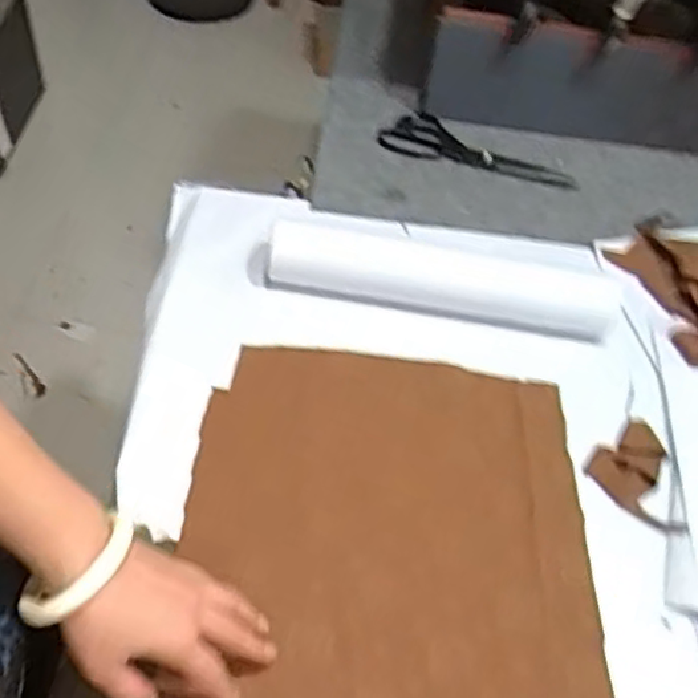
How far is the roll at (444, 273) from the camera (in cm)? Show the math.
Opposite edges: (269, 248), (616, 312)
True size across the view ~ 37.8 cm
Apparent size = sqrt((616 - 269)**2 + (312 - 248)**2) = 353 px
Focal length ~ 790 px
Distance = focal length * true size / apparent size = 790 * 37.8 / 353 = 84.6 cm
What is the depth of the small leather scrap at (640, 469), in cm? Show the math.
Opposite edges: (597, 446), (683, 531)
True size across the view ~ 11.3 cm
Apparent size = sqrt((683 - 597)**2 + (531 - 446)**2) = 121 px
Distance = focal length * true size / apparent size = 790 * 11.3 / 121 = 73.8 cm
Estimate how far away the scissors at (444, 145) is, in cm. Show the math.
Opposite edges: (376, 137), (571, 178)
True size across the view ~ 25.4 cm
Apparent size = sqrt((571 - 376)**2 + (178 - 137)**2) = 199 px
Distance = focal length * true size / apparent size = 790 * 25.4 / 199 = 100.8 cm
